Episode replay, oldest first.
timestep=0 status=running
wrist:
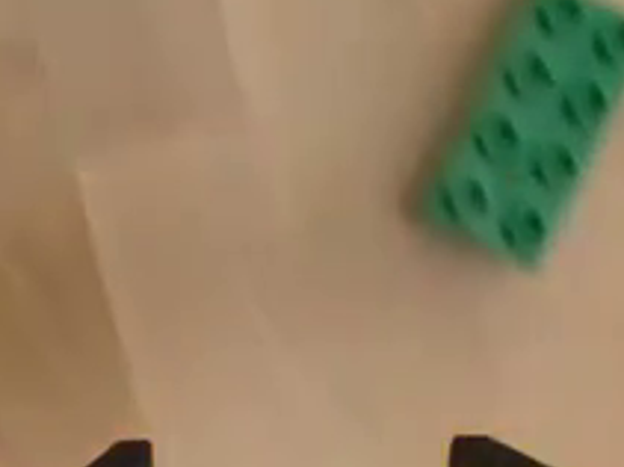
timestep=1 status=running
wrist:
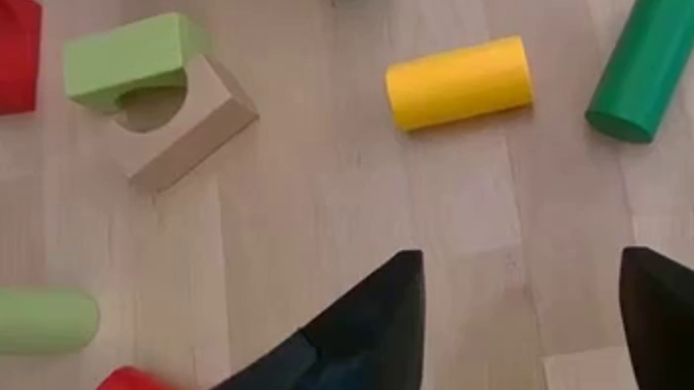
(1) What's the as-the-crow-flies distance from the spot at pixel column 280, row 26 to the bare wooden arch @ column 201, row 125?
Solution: approx 6.7cm
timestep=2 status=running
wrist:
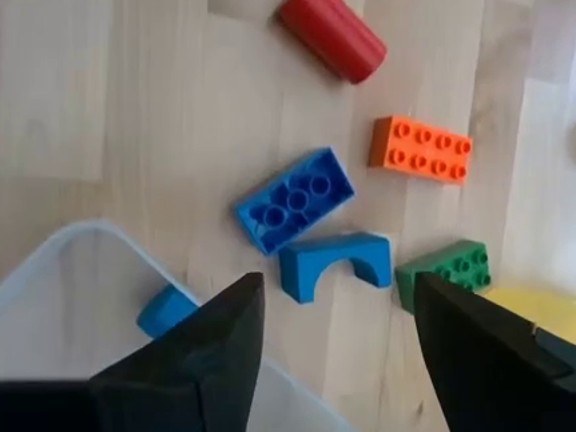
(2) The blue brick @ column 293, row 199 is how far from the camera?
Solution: Roughly 24.7cm.
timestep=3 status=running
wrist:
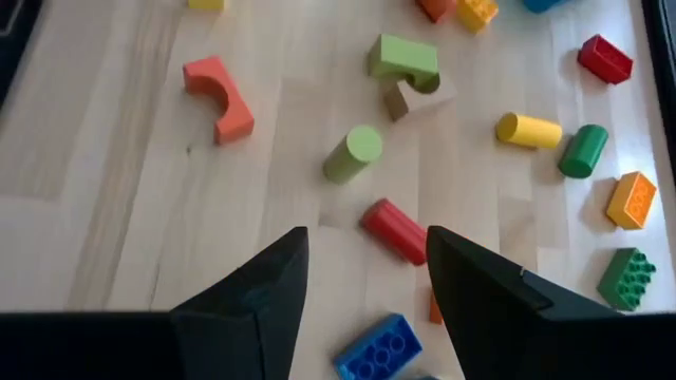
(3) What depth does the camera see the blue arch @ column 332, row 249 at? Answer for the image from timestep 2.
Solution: Somewhere near 24.7cm.
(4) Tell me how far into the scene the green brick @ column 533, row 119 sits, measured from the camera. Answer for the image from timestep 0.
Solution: It's 23.9cm away.
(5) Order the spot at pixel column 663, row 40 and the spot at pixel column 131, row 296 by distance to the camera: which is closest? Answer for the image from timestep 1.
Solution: That would be the spot at pixel column 663, row 40.
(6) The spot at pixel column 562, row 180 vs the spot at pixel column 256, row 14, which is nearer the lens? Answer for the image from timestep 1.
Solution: Closer: the spot at pixel column 562, row 180
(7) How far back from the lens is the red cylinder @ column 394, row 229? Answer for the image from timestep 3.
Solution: I'd estimate 28.1cm.
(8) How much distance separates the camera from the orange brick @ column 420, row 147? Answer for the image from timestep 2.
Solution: The camera is 26.9cm from the orange brick @ column 420, row 147.
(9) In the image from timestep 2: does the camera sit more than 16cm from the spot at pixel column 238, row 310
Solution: no
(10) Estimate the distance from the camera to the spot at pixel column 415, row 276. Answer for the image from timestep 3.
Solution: Estimated at 30.6cm.
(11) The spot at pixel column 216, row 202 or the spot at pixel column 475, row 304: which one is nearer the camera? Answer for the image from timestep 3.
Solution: Looks like the spot at pixel column 475, row 304.
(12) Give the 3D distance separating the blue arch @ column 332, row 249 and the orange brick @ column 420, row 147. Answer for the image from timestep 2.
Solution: It comes to 8.7cm.
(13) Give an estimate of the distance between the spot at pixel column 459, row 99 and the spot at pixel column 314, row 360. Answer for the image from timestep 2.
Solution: Roughly 20.4cm in a straight line.
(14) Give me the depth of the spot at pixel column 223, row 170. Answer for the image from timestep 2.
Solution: Somewhere near 25.0cm.
